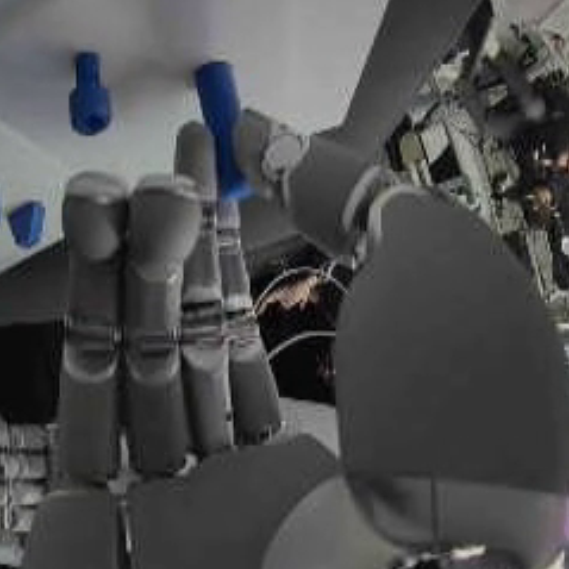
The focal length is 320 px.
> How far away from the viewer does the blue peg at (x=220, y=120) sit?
about 11.1 cm
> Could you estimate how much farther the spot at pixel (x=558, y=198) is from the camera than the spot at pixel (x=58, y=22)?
about 186.5 cm
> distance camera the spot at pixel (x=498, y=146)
about 220.4 cm
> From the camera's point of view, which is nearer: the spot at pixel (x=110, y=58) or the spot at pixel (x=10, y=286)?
the spot at pixel (x=110, y=58)
